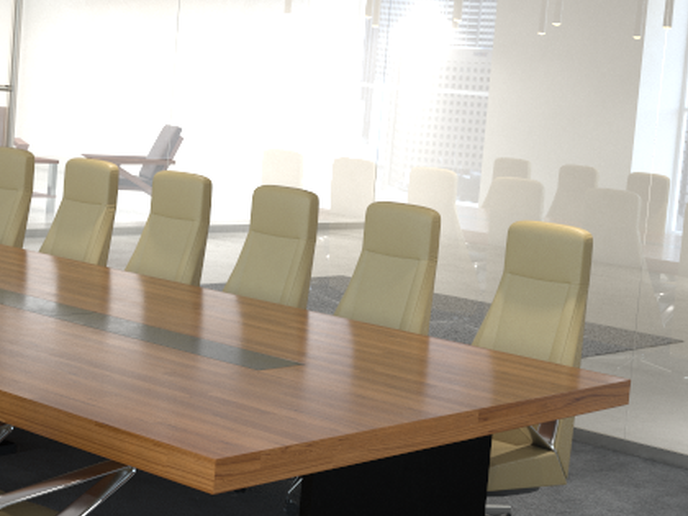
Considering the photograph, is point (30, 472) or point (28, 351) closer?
point (28, 351)

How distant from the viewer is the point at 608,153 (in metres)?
8.41

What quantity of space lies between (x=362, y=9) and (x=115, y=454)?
228 inches

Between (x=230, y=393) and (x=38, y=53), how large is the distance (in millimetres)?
7533

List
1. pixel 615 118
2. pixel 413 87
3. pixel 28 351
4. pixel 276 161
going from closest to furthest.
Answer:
pixel 28 351
pixel 615 118
pixel 413 87
pixel 276 161

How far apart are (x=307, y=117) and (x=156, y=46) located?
162cm

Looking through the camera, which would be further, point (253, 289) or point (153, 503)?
point (253, 289)

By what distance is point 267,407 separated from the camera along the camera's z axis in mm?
4707

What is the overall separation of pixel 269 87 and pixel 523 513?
419 centimetres

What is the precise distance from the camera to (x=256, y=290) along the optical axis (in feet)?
25.2

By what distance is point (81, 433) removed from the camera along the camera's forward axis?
4371mm

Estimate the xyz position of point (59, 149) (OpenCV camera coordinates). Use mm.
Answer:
(-2286, -870, 11637)

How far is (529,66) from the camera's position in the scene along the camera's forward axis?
874 centimetres

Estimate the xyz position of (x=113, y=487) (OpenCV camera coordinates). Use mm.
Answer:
(-701, 698, 4434)

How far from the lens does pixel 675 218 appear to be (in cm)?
816

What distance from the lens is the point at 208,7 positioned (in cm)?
1049

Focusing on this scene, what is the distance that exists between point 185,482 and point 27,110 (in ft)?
27.3

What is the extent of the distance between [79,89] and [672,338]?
541cm

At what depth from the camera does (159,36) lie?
10.8 m

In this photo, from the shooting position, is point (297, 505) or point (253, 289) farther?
point (253, 289)

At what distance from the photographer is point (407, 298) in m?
7.08

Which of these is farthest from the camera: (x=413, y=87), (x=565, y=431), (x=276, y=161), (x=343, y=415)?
(x=276, y=161)

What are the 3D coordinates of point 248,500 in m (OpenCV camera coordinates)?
(-0.45, 1.13, 6.81)
